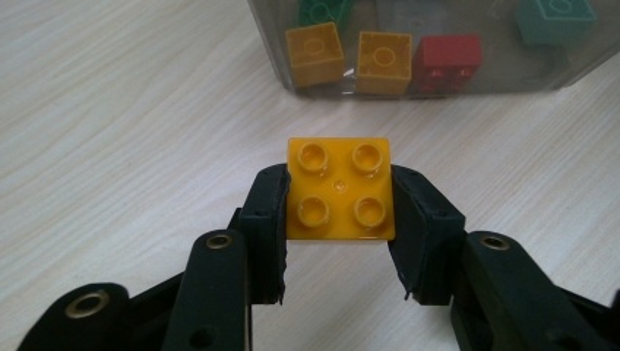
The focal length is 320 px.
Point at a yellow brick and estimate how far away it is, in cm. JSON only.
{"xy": [338, 199], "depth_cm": 9.5}
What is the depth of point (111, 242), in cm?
18.7
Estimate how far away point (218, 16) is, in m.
0.250
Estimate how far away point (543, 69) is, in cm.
17.7
